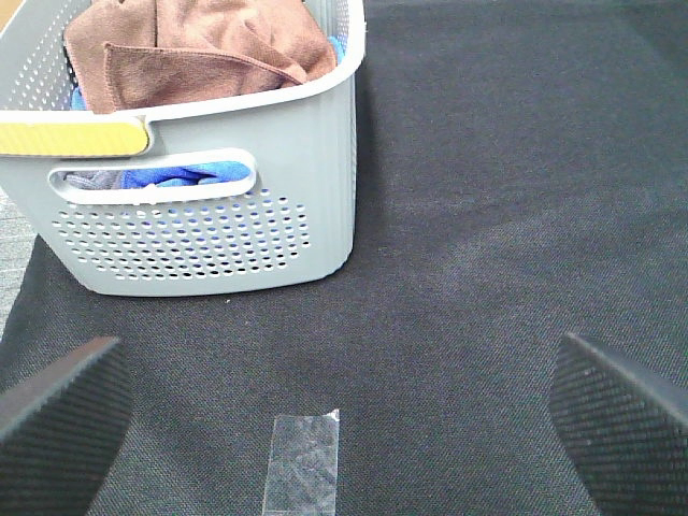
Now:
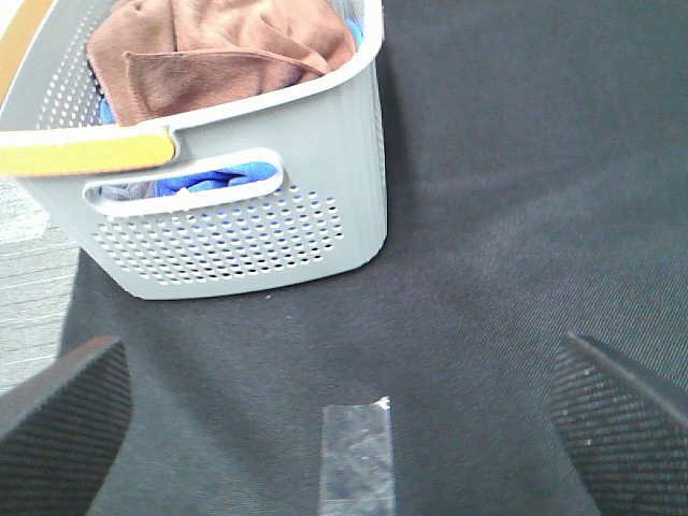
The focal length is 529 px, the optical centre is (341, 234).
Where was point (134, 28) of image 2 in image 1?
[116, 20]
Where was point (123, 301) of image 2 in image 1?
[76, 295]
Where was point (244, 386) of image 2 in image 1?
[195, 389]
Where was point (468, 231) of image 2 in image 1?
[431, 252]
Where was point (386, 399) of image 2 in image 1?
[337, 411]
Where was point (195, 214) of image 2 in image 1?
[161, 209]
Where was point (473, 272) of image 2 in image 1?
[433, 292]
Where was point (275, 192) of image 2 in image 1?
[246, 195]
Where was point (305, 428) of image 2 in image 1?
[254, 436]
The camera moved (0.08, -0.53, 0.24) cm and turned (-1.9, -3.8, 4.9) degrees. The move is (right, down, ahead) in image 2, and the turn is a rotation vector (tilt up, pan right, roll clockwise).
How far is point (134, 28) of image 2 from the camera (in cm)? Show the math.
Match in image 1: (116, 20)
Lens distortion: small
With the camera's turn undone = (116, 20) rotated by (1.9, 3.8, -4.9) degrees = (136, 24)
Shift in y = 24 − 28 = -4 px, too small to triangulate
Depth by eye ≈ 47.6 cm
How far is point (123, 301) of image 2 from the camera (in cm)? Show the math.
Match in image 1: (76, 295)
Lens distortion: small
With the camera's turn undone = (76, 295) rotated by (1.9, 3.8, -4.9) degrees = (125, 296)
Shift in y = 296 − 301 = -5 px, too small to triangulate
Depth by eye ≈ 45.4 cm
